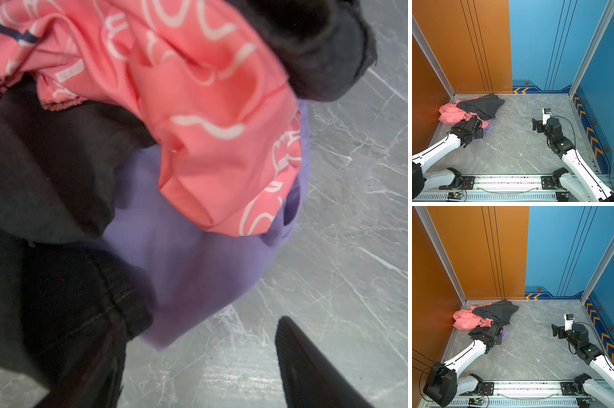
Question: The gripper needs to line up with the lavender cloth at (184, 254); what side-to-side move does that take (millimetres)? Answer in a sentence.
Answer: The off-center distance of the lavender cloth at (184, 254) from the gripper centerline is 11 mm left.

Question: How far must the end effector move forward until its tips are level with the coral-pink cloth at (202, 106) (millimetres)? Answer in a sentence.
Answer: Along the gripper's pointing direction, the coral-pink cloth at (202, 106) lies ahead of the fingertips by 6 mm.

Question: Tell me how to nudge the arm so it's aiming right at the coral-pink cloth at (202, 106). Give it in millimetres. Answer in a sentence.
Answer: To line the gripper up with the coral-pink cloth at (202, 106), it should move 0 mm right and 81 mm up.

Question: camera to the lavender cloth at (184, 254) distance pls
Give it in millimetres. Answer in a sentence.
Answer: Relative to the camera, the lavender cloth at (184, 254) sits at a depth of 141 mm.

